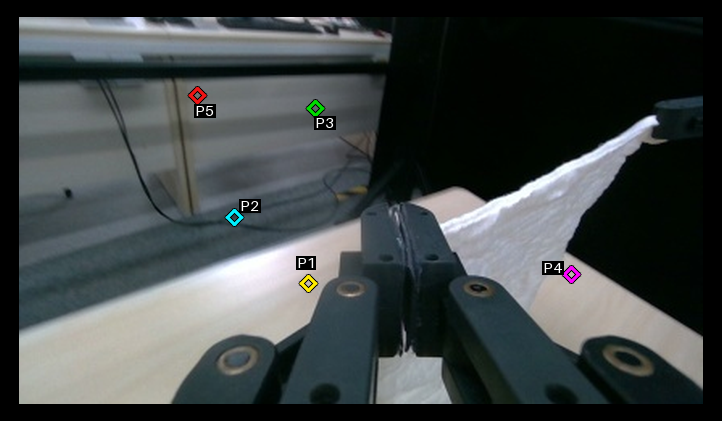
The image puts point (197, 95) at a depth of 129 centimetres.
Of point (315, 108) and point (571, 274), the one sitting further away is point (315, 108).
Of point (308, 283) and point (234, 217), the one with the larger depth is point (234, 217).
